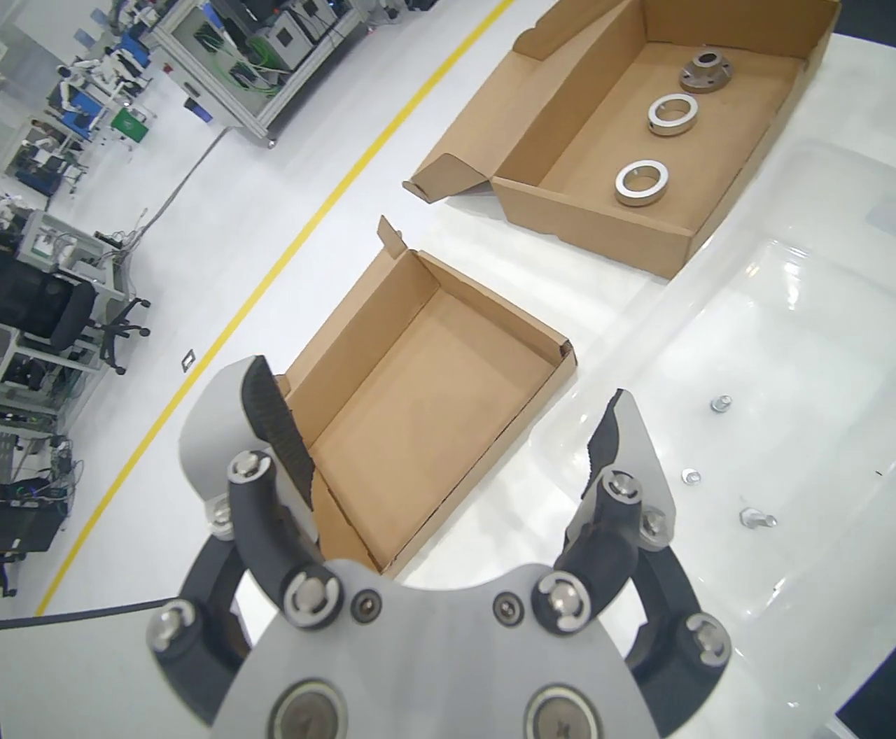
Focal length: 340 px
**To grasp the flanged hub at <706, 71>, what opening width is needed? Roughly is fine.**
~5 cm.

